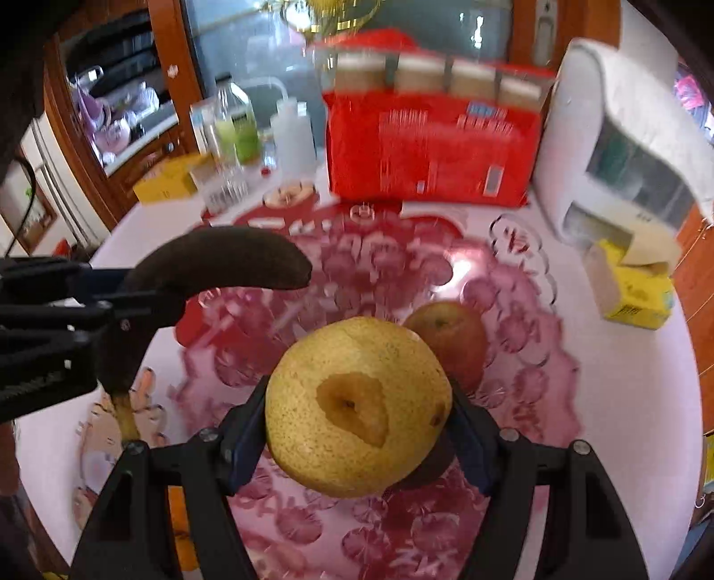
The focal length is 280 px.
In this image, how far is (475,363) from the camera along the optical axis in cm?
16.4

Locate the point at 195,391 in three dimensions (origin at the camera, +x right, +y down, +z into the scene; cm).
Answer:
(-15.5, 8.0, 21.8)

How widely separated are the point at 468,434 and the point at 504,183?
1.139ft

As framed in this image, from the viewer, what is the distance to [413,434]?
0.079 m

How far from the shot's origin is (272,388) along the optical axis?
0.290ft

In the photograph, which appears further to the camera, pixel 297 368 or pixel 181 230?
pixel 181 230

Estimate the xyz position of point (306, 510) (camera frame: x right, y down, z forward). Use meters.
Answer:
(-0.040, 0.156, 0.163)

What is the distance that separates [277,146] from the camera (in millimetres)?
368

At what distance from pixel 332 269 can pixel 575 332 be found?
0.922 feet

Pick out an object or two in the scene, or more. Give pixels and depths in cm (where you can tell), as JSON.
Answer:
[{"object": "yellow pear", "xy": [357, 406], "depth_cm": 7.9}, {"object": "pink cut-glass fruit plate", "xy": [527, 286]}]

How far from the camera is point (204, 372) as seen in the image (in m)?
0.228

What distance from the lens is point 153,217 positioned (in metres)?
0.394

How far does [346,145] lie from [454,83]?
0.153 metres

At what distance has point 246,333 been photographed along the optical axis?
251 mm

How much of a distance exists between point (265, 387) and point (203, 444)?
35 mm

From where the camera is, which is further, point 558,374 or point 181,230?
point 181,230

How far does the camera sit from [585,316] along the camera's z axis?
0.780 feet

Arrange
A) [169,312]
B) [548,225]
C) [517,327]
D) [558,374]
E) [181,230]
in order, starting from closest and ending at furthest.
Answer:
1. [169,312]
2. [558,374]
3. [517,327]
4. [548,225]
5. [181,230]
